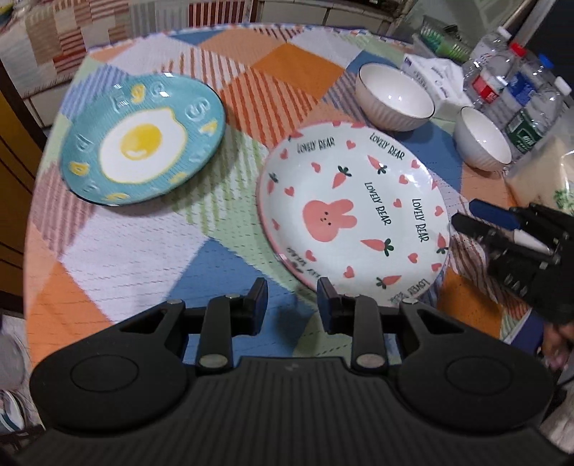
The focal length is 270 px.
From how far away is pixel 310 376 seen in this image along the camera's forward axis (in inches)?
2.15

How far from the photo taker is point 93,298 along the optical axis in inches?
7.47

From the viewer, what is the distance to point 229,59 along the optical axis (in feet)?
1.189

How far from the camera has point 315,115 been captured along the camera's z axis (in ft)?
1.098

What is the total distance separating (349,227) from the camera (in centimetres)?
25.0

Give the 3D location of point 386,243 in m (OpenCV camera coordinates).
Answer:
(0.094, 0.022, 0.249)

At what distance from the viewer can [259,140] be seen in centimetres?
29.8

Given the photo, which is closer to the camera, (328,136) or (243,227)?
(243,227)

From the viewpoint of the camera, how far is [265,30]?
0.427 meters

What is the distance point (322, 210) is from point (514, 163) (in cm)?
40.4

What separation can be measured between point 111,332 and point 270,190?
186mm

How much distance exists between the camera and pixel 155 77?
27.9cm

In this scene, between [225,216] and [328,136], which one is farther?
[328,136]

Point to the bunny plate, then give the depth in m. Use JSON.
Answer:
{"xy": [353, 215], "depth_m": 0.257}

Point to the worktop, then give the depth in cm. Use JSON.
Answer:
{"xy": [144, 251], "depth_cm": 22.0}

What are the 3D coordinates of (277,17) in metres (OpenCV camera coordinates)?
(-0.061, -0.957, 0.987)

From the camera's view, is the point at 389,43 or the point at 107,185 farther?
the point at 389,43

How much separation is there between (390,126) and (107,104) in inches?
14.49

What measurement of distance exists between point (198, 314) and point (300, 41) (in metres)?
0.504
